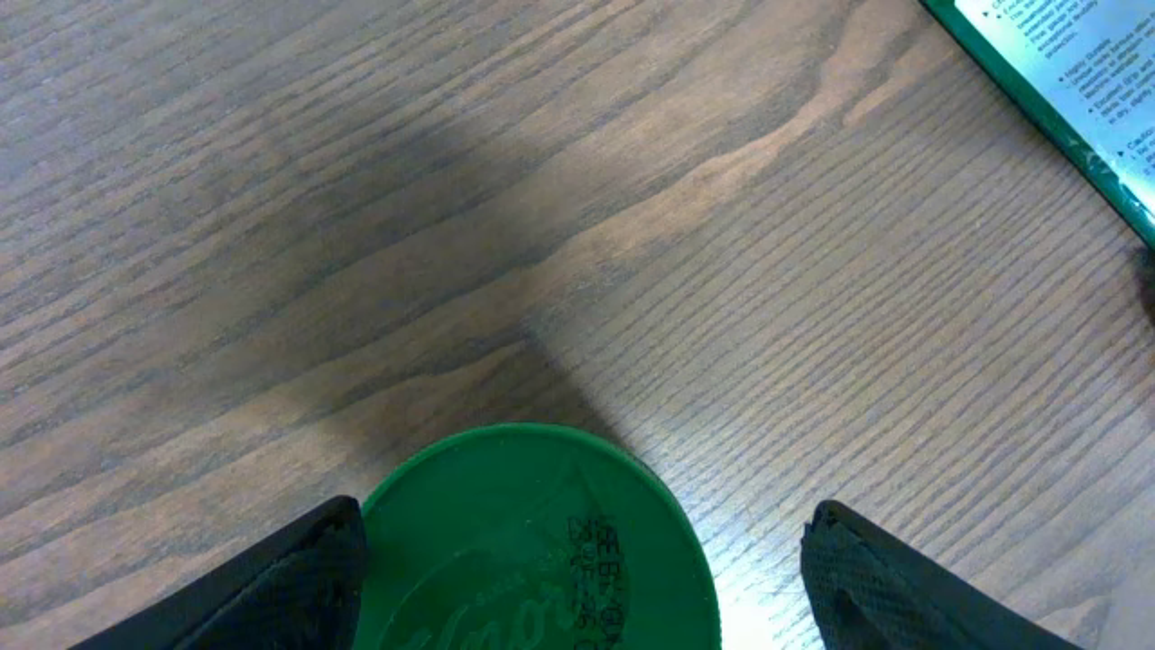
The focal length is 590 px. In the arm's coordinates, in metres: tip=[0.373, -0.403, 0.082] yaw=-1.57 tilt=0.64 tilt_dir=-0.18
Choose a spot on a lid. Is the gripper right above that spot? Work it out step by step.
Lid: pixel (535, 547)
Where the gripper would land: (572, 528)
Error right in the picture ≈ -0.006 m
Error up in the picture ≈ -0.003 m
Picture right, in the arm's axes = (cos(yaw), sin(yaw)) = (cos(-1.57), sin(-1.57)) = (0.001, -1.000)
Picture up, in the arm's axes = (-sin(yaw), cos(yaw)) = (1.000, 0.001)
Move = error right * picture right + error up * picture up = -0.006 * (0.001, -1.000) + (-0.003) * (1.000, 0.001) = (-0.003, 0.006) m
Goal = tip + move = (0.373, -0.403) + (-0.003, 0.006) = (0.370, -0.397) m
Distance to move = sqrt((-0.003)^2 + 0.006^2) = 0.007 m
Lined up (within 0.02 m)? 0.007 < 0.02, so yes
